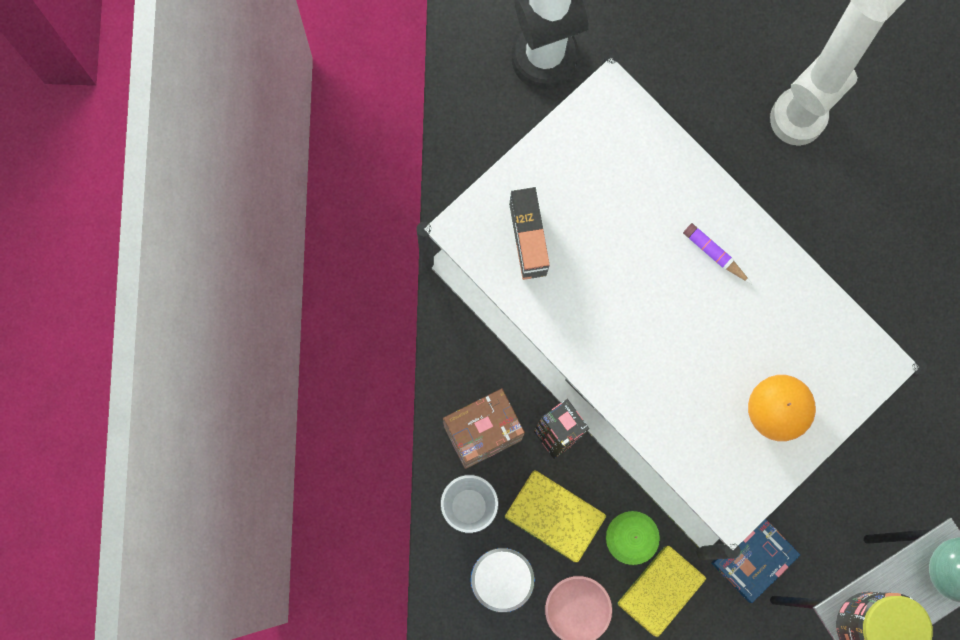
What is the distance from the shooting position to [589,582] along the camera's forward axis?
1.929m

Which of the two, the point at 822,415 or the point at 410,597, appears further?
the point at 410,597

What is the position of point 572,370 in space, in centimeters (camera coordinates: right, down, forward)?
(10.5, 5.7, 177.4)

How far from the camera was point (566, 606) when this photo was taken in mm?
1935

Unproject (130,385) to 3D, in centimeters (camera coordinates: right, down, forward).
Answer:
(-32.3, 6.1, 144.8)

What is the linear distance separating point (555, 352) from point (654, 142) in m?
0.273

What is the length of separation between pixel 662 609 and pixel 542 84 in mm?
681

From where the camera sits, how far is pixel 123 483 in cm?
143.4

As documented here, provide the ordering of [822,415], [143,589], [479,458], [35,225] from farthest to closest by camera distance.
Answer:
[35,225]
[479,458]
[822,415]
[143,589]

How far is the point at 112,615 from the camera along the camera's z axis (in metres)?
1.415

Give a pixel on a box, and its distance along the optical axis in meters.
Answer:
(560,428), 1.782 meters

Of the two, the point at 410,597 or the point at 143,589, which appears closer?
the point at 143,589

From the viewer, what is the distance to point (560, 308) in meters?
1.785

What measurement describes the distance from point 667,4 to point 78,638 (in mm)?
1582

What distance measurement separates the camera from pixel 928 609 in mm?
1643

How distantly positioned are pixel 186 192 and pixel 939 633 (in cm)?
106.0

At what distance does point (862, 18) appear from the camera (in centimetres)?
163.8

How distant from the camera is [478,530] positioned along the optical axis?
6.133 feet
